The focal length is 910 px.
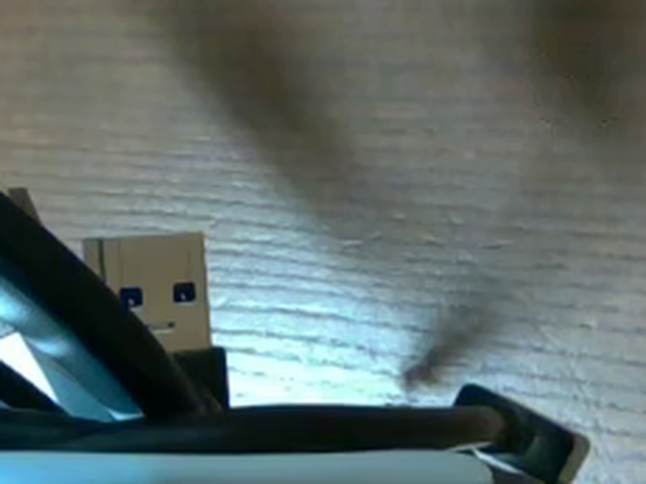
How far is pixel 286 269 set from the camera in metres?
0.210

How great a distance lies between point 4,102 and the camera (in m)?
0.217

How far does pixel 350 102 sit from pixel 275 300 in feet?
0.157

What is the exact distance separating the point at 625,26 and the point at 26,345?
0.146 m

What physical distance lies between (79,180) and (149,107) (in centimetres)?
2.6

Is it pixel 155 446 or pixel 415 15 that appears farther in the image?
pixel 415 15

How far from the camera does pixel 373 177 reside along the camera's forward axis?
203 mm

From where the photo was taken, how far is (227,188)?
0.210 meters

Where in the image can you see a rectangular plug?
[160,289]

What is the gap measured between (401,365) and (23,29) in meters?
0.119

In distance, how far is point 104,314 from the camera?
81 mm

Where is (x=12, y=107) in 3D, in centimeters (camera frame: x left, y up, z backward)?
(7.7, 3.4, -21.7)

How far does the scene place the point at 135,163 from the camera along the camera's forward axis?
8.39 inches

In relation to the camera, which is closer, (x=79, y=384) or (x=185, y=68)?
(x=79, y=384)

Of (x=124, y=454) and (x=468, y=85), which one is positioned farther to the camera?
(x=468, y=85)

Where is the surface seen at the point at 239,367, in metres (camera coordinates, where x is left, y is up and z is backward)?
(0.021, -0.030, -0.216)

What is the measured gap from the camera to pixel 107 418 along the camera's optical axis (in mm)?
82

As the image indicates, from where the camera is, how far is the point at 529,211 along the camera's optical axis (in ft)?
0.647
